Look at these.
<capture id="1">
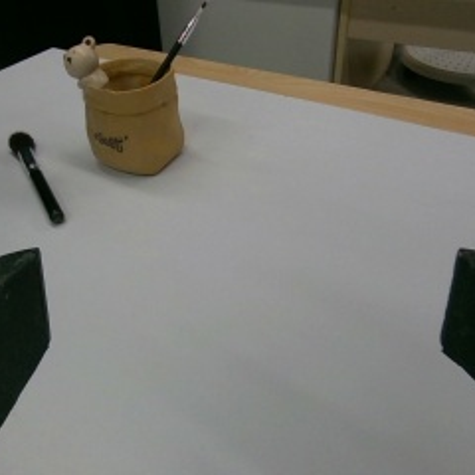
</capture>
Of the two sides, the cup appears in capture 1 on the left.
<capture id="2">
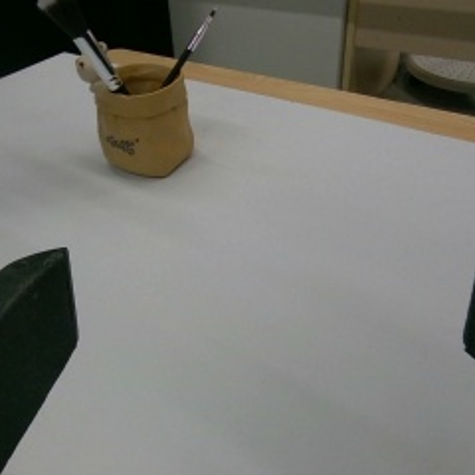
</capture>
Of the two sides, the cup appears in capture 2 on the left.
